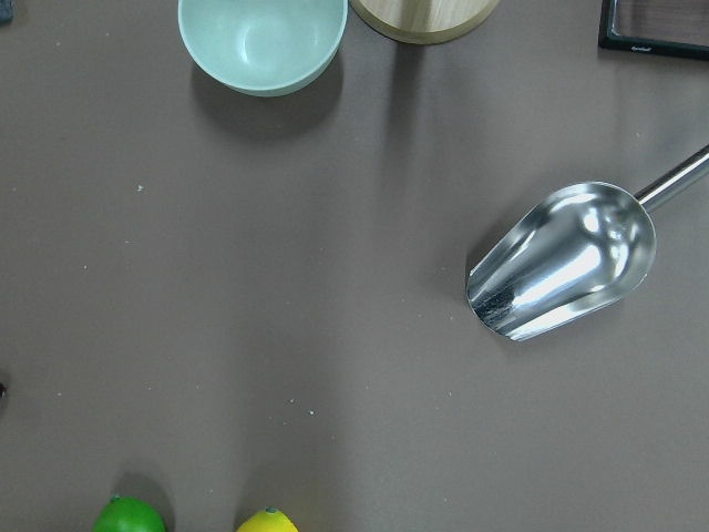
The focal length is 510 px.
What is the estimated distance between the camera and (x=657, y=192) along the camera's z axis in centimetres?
39.8

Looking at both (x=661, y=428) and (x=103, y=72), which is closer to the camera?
(x=661, y=428)

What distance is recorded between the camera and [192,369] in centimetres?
44.2

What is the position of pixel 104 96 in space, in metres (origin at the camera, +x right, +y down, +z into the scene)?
(-0.227, -0.151, 0.463)

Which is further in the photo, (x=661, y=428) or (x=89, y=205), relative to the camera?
(x=89, y=205)

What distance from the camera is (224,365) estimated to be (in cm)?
44.2

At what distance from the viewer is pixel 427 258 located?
0.44m

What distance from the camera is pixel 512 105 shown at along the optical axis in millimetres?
448

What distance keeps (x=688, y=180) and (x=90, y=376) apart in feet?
1.70

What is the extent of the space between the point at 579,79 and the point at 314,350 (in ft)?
1.09

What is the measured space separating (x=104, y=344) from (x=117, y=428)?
73 mm

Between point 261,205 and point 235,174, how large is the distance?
0.04 metres

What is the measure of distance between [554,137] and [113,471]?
47.7 cm

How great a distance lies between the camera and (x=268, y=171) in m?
0.45

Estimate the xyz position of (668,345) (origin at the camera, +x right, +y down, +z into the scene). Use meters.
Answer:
(0.262, 0.068, 0.429)

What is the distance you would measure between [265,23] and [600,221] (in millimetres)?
328

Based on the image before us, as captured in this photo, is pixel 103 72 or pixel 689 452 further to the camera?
pixel 103 72

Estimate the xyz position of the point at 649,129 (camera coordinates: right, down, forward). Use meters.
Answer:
(0.254, -0.117, 0.442)

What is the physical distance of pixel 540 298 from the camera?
0.41 meters

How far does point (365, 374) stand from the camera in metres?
0.44

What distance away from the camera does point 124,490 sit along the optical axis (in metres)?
0.44
